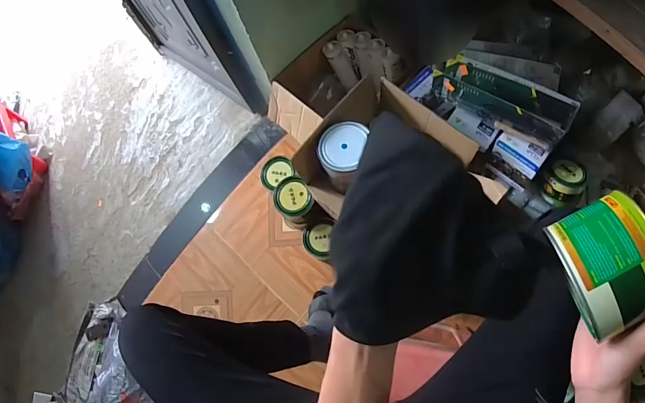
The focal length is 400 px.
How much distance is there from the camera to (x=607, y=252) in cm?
21.4

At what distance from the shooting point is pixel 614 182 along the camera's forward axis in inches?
29.57

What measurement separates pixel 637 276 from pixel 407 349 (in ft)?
1.564

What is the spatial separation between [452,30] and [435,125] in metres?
0.214

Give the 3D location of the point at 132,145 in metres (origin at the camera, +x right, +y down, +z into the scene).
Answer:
(-0.702, -0.207, 1.333)

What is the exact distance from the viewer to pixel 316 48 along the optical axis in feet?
3.322

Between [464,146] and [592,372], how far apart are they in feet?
1.840

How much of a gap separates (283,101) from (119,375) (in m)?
0.780

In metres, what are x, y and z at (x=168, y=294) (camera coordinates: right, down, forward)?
(-0.470, 0.258, 1.111)

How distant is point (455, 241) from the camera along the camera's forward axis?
0.947 ft

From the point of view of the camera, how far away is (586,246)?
0.225 m

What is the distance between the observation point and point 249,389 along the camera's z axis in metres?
0.529

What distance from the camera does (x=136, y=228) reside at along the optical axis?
4.057ft

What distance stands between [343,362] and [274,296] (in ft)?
2.470

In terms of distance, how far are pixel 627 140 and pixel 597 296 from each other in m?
0.838

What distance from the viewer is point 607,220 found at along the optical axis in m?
0.223

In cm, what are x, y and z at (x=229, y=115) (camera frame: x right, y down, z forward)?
(-31.5, -27.9, 128.1)

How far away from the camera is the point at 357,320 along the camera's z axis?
12.54 inches
